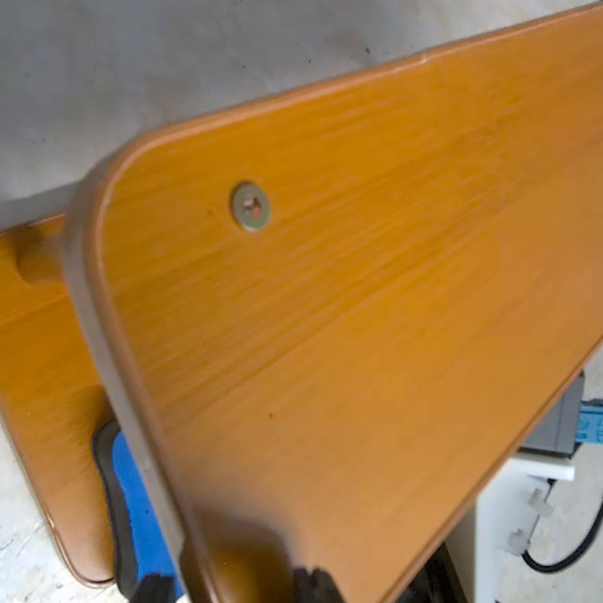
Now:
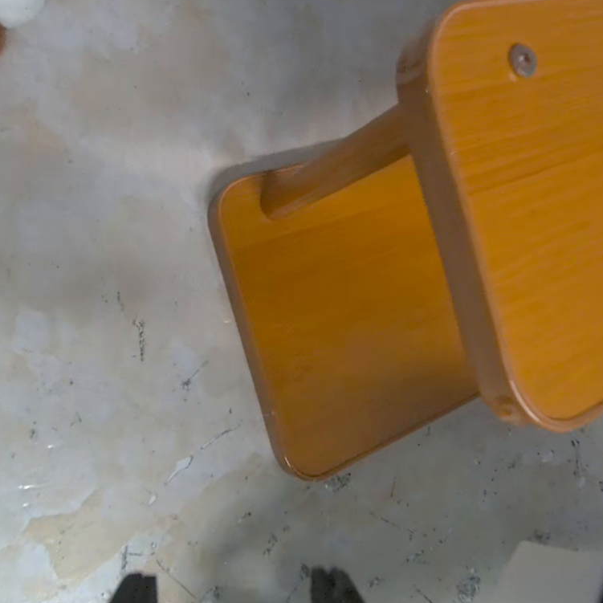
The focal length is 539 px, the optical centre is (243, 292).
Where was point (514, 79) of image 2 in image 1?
[238, 237]
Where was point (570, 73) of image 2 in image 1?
[322, 205]
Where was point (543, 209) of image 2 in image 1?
[285, 410]
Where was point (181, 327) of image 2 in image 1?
out of view
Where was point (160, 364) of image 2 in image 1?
out of view
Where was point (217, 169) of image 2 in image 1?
out of view
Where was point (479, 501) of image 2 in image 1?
hidden
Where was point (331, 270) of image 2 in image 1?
hidden
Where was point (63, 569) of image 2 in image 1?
out of view
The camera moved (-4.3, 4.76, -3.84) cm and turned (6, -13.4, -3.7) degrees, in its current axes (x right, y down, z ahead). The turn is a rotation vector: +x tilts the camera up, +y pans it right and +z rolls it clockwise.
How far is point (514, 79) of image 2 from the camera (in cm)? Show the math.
Match in image 1: (238, 237)
Lens distortion: small, but non-square pixels can throw off triangulation
Estimated depth ≈ 12.5 cm
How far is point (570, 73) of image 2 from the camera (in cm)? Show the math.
Match in image 1: (322, 205)
Lens distortion: small, but non-square pixels can throw off triangulation
Estimated depth ≈ 13.3 cm
